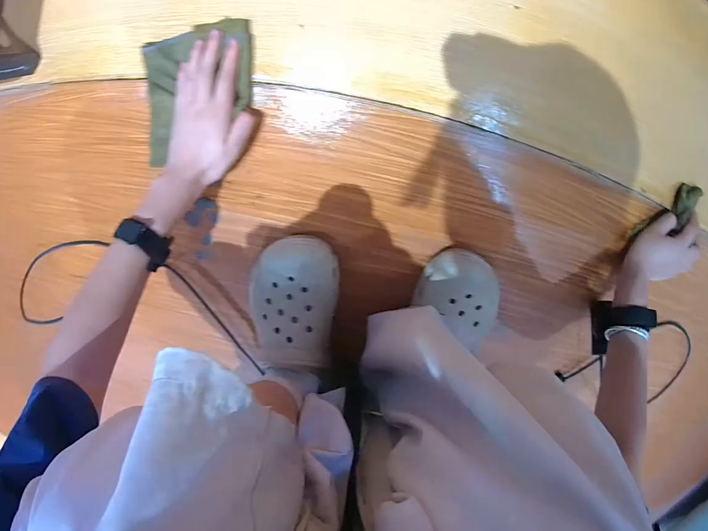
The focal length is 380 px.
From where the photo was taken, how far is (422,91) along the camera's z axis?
0.35 metres

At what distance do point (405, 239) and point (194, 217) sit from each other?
0.25m

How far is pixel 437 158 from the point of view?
0.38 meters

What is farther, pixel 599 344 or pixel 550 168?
pixel 599 344

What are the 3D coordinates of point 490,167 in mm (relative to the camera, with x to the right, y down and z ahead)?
(148, -106, 383)

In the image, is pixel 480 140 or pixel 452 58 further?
pixel 480 140

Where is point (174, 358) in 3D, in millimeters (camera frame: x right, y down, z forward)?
(-77, 40, 148)

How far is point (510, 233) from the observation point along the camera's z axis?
0.41 metres

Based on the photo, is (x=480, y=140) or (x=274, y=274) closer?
(x=480, y=140)

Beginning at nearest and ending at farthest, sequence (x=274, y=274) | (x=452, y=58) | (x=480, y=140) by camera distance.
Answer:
(x=452, y=58) → (x=480, y=140) → (x=274, y=274)

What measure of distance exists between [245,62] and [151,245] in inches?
8.10

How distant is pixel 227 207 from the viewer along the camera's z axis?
0.42m

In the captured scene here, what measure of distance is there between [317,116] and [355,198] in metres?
0.10

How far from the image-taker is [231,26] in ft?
1.04

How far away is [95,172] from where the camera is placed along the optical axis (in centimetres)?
41.2

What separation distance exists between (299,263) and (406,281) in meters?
0.13

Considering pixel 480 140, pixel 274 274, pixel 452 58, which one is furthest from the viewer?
pixel 274 274

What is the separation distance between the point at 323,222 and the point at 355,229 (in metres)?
0.04

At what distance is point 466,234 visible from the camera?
1.372 ft

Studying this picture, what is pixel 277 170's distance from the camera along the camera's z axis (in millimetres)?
397

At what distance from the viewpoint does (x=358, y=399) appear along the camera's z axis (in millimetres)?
446

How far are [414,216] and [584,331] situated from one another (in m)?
0.31

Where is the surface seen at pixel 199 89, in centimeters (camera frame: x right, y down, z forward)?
(-15.1, -17.9, 33.0)
